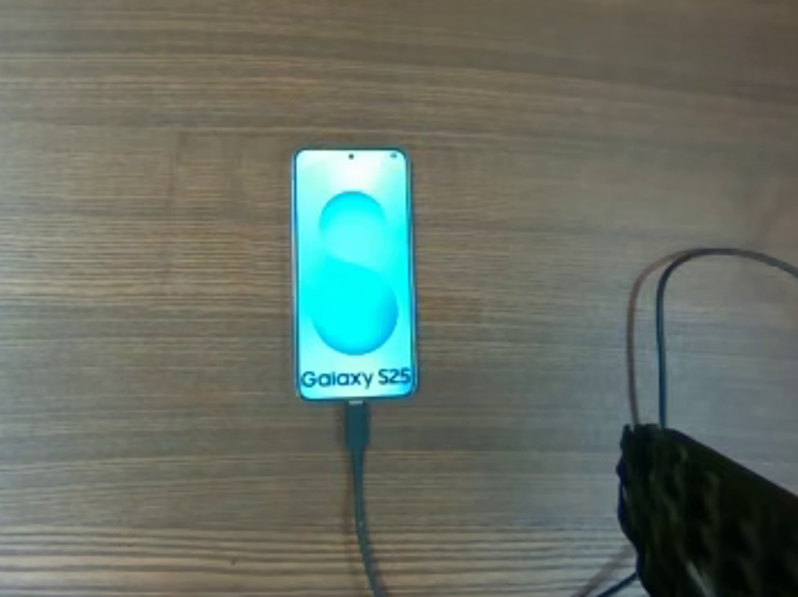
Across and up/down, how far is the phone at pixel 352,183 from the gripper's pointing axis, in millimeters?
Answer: right by 36 mm, down by 111 mm
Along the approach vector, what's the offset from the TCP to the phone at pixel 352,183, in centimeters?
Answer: around 32.6 cm
